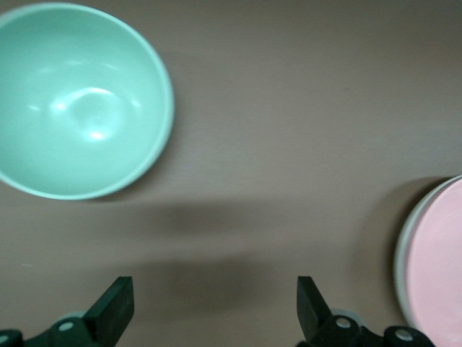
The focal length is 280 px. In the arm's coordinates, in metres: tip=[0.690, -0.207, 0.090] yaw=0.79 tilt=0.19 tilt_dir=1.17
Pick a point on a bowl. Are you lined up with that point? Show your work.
Bowl: at (87, 93)
Going straight down, the gripper lands at: (204, 242)
Offset right in the picture ≈ -0.096 m
Offset up in the picture ≈ 0.133 m
Picture right, in the arm's axes = (cos(yaw), sin(yaw)) = (cos(0.79), sin(0.79)) = (0.704, 0.710)
Picture up, in the arm's axes = (-sin(yaw), cos(yaw)) = (-0.710, 0.704)
Move = offset right × picture right + offset up × picture up = -0.096 × (0.704, 0.710) + 0.133 × (-0.710, 0.704) = (-0.162, 0.025) m
Goal = tip + move = (0.690, -0.207) + (-0.162, 0.025) = (0.528, -0.182) m
Distance to move = √((-0.162)² + 0.025²) = 0.164 m
Lined up (within 0.02 m)? 0.164 ≥ 0.02, so no
